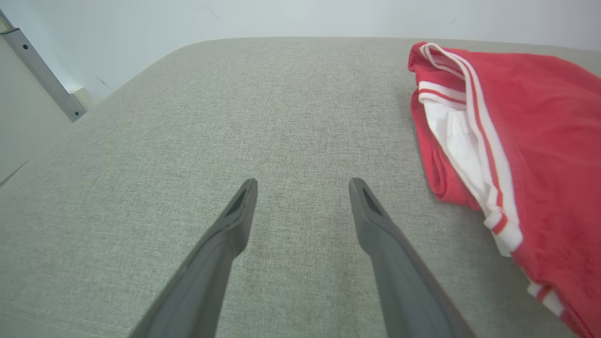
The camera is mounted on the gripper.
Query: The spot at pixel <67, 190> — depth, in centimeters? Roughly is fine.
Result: 18 cm
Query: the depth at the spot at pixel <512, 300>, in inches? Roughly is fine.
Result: 5 in
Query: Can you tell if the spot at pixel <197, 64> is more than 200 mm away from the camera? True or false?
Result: True
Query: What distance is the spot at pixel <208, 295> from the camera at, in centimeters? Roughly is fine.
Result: 6 cm
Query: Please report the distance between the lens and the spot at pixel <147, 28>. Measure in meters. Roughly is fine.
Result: 0.60 m
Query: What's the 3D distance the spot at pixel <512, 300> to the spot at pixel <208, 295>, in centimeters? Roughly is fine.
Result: 16 cm
